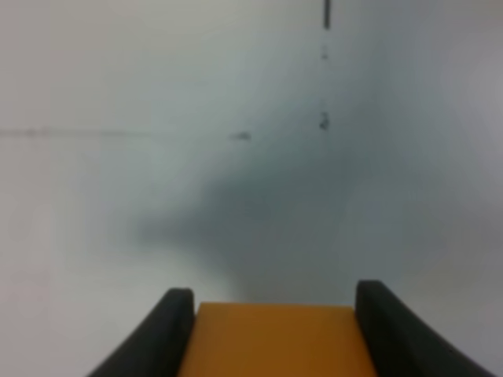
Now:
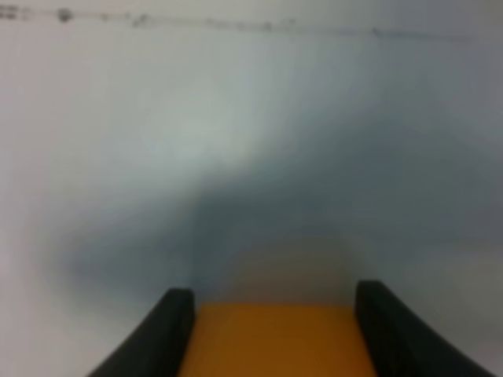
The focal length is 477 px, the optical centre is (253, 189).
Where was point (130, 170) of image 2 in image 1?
out of view
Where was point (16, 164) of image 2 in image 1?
out of view
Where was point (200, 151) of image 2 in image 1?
out of view
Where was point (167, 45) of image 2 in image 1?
out of view
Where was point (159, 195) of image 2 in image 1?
out of view
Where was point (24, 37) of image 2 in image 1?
out of view
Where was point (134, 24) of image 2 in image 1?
out of view
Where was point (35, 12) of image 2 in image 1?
out of view
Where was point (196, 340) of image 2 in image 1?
moved
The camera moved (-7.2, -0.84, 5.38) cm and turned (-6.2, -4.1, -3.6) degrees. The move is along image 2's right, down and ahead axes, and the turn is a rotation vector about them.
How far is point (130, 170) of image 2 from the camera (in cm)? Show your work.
In image 1: out of view, so can't triangulate
Estimated depth ≈ 12.2 cm
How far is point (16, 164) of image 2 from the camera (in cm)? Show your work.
In image 1: out of view, so can't triangulate
Estimated depth ≈ 12.5 cm
